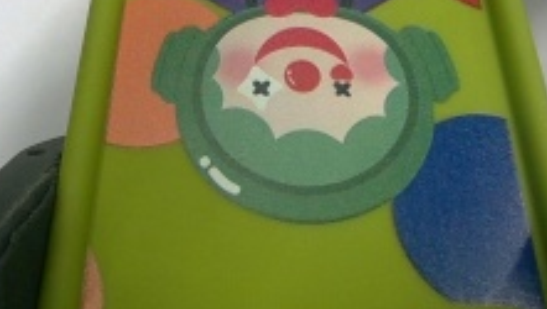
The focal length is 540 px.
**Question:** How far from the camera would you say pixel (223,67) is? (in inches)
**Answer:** Close to 3.1 inches.

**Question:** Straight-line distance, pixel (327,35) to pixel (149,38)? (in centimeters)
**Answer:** Somewhere around 2.7 centimeters.

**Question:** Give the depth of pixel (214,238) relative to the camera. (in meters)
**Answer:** Looks like 0.069 meters.

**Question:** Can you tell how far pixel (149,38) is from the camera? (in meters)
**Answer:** Somewhere near 0.082 meters.

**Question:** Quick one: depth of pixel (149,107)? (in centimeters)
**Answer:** Looks like 7.7 centimeters.

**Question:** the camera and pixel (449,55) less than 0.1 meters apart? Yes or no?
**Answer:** yes

